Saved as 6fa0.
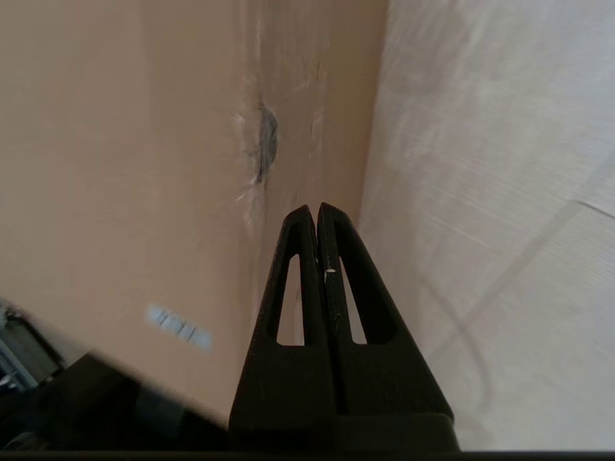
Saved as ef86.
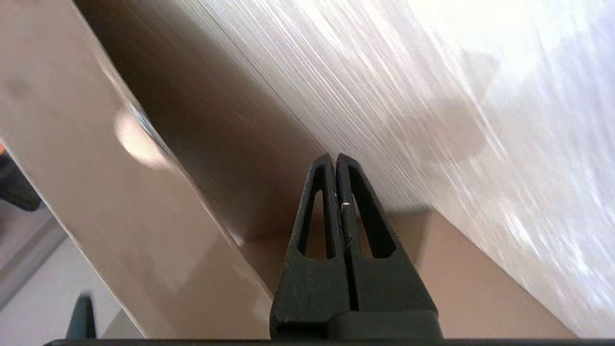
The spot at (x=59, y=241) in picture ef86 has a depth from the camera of 84.1 cm.
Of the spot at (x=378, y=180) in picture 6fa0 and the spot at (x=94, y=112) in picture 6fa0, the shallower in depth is the spot at (x=94, y=112) in picture 6fa0.
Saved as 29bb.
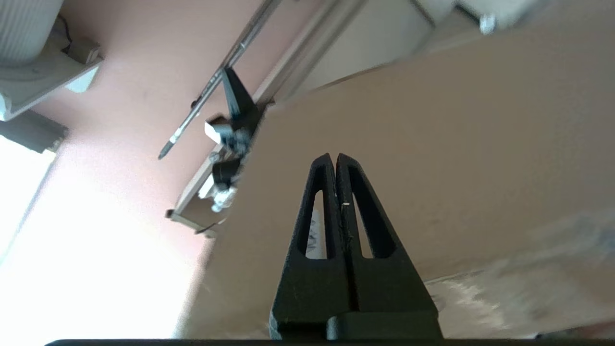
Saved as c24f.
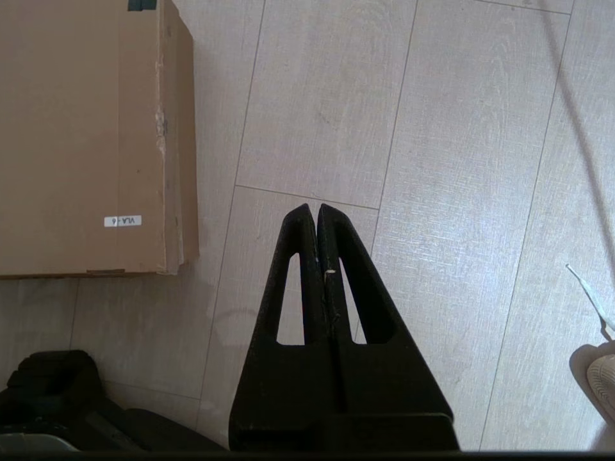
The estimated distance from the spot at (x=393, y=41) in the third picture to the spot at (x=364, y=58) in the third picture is 11.1 cm.
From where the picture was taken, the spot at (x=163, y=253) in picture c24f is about 43.1 cm away.
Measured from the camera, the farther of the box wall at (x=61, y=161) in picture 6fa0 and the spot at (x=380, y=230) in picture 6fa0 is the spot at (x=380, y=230) in picture 6fa0.
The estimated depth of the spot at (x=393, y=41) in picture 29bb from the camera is 103.4 cm.
